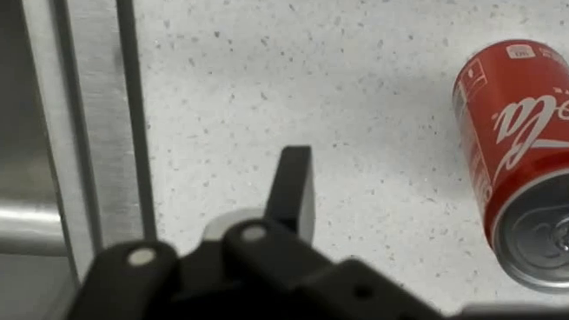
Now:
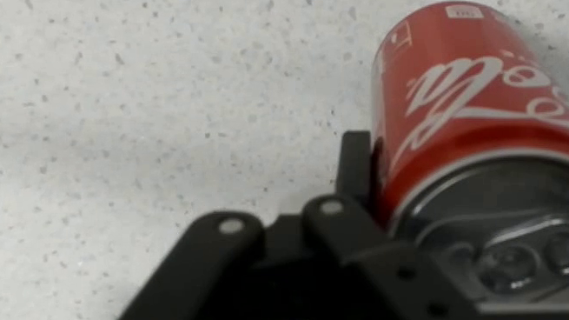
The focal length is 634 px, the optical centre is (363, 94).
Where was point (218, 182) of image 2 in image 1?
[344, 179]
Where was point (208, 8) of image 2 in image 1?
[331, 50]
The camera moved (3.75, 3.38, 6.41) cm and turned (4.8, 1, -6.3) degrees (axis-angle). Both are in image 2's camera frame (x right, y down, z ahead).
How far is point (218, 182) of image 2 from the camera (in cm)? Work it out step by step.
Same point in image 1: (344, 179)
Lens distortion: small
Without the rotation = (344, 179) rotated by (-4.8, -1, 6.3) degrees = (320, 231)
Parallax in x = 320 - 218 = 102 px
Pixels from centre = 320 - 363 = -43 px
Depth = (focal length * move right - pixels from centre * move ahead) / parallax = (634 * 3.75 - (-43) * 6.41) / 102 = (2377.5 - (-275.63)) / 102 = 2653.13 / 102 = 26.0 cm
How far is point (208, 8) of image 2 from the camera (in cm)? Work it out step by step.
Same point in image 1: (331, 50)
Lens distortion: small
Without the rotation = (331, 50) rotated by (-4.8, -1, 6.3) degrees = (322, 99)
Parallax in x = 322 - 208 = 114 px
Pixels from centre = 322 - 363 = -41 px
Depth = (focal length * move right - pixels from centre * move ahead) / parallax = (634 * 3.75 - (-41) * 6.41) / 114 = (2377.5 - (-262.81)) / 114 = 2640.31 / 114 = 23.2 cm
